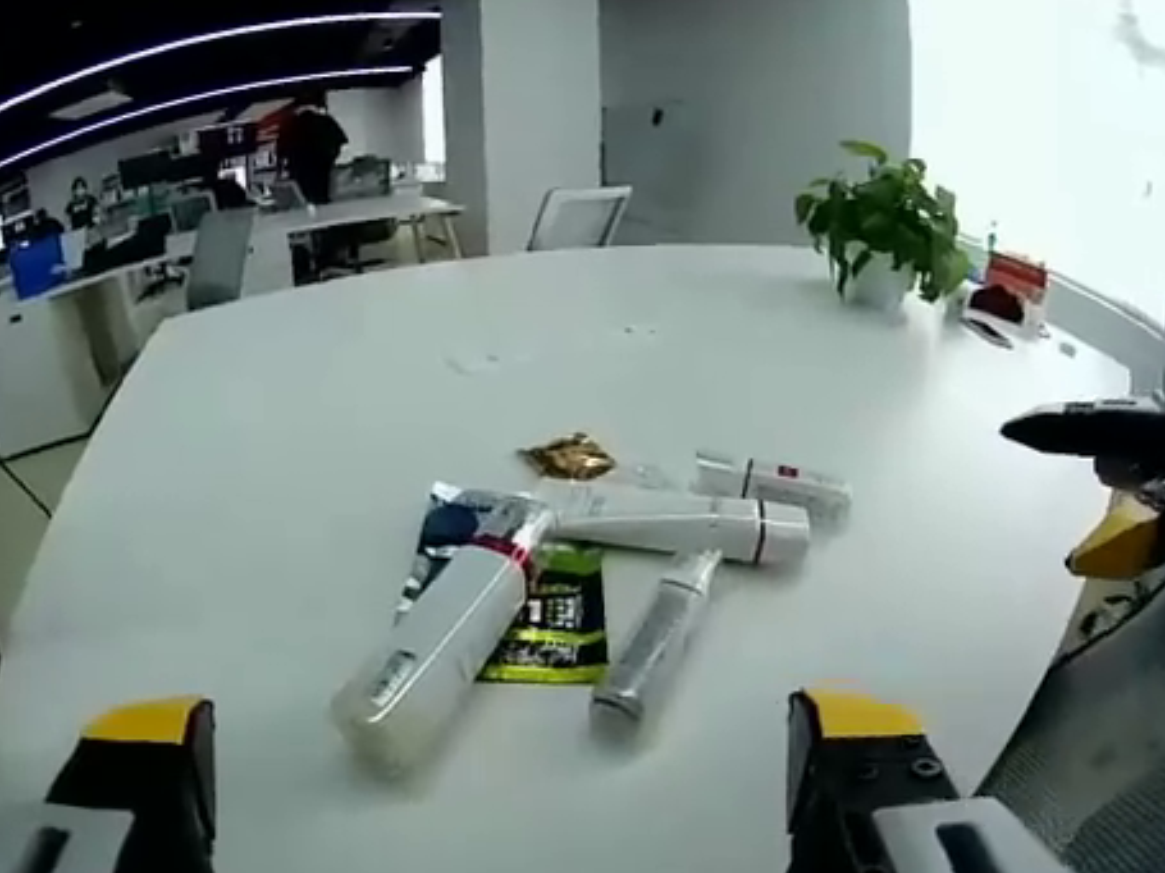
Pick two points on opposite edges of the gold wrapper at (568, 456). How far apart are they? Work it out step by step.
Real size ~ 7.3 cm
Endpoints: (521, 456), (610, 456)
Apparent size = 610 - 521 = 89 px
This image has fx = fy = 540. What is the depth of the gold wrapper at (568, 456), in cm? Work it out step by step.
Depth = focal length * real size / apparent size = 540 * 7.3 / 89 = 44.3 cm
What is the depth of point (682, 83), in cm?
270.3
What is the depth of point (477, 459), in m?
0.44
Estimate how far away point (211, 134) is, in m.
3.83
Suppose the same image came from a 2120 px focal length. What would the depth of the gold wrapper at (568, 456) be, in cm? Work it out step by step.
Depth = focal length * real size / apparent size = 2120 * 7.3 / 89 = 173.9 cm
